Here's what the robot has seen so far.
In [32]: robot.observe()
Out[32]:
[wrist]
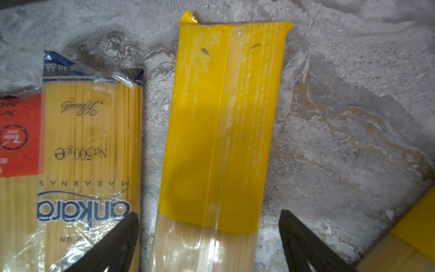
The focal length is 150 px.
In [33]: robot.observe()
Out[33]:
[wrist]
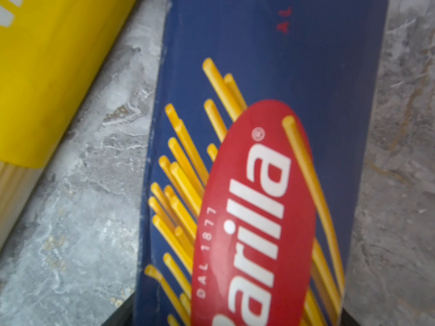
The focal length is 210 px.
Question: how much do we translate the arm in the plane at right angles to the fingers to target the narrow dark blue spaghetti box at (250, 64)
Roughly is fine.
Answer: 1cm to the right; 9cm up

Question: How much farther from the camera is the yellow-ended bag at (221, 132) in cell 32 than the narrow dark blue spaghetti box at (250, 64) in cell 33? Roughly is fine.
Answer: 5cm

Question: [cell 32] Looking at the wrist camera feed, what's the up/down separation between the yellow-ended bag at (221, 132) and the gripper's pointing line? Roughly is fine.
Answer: 4cm up

